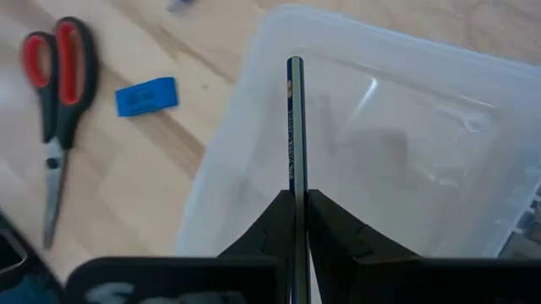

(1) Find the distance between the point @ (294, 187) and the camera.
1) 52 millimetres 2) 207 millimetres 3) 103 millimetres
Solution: 3) 103 millimetres
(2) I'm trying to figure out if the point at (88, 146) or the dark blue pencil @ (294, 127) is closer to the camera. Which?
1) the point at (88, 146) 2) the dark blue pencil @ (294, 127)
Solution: 2) the dark blue pencil @ (294, 127)
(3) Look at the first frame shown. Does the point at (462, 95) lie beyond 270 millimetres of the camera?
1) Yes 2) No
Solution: 2) No
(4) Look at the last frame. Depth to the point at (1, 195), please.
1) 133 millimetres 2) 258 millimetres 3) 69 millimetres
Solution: 2) 258 millimetres
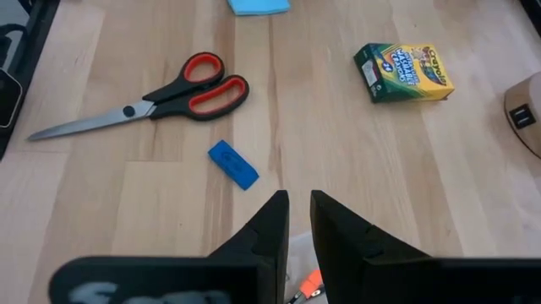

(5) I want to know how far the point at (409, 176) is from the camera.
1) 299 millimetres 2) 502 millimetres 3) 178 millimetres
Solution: 1) 299 millimetres
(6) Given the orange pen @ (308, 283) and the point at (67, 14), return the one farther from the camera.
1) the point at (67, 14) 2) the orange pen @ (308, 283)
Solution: 1) the point at (67, 14)
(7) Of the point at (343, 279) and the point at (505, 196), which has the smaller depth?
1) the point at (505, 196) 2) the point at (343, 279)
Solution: 2) the point at (343, 279)
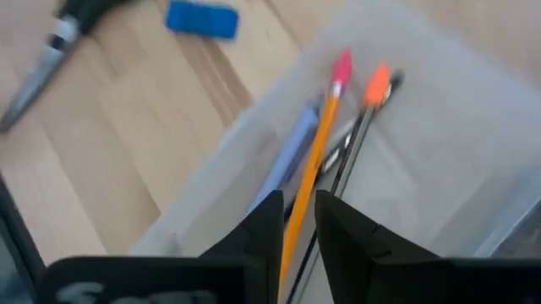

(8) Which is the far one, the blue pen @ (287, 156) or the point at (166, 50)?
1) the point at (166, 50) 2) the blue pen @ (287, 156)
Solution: 1) the point at (166, 50)
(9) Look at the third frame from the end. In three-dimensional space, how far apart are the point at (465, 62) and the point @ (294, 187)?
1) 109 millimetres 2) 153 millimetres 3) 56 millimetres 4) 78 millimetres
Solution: 1) 109 millimetres
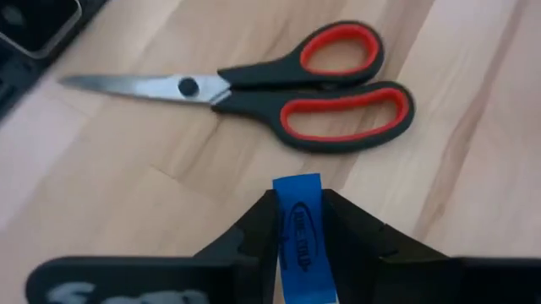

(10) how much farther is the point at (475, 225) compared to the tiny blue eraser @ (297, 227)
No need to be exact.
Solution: 26 millimetres
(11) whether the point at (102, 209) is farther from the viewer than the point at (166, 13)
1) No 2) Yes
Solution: 1) No
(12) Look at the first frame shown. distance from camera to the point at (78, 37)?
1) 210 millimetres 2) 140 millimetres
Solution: 1) 210 millimetres
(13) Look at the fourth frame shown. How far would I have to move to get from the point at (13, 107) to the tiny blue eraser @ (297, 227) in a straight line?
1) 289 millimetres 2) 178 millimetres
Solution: 2) 178 millimetres
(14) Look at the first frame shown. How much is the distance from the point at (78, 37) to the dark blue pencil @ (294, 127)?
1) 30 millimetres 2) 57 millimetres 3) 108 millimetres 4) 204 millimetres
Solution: 4) 204 millimetres
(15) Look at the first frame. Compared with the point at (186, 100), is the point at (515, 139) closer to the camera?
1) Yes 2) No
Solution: 1) Yes
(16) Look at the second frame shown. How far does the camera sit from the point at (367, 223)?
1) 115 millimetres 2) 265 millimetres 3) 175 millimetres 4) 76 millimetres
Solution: 4) 76 millimetres
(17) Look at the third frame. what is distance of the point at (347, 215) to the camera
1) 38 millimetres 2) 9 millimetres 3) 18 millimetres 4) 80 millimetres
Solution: 4) 80 millimetres
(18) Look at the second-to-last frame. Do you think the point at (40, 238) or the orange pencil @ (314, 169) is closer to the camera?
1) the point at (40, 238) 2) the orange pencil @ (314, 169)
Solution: 2) the orange pencil @ (314, 169)
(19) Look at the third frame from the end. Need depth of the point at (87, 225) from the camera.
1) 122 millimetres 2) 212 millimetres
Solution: 2) 212 millimetres
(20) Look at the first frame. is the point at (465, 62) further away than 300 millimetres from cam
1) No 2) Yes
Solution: 1) No
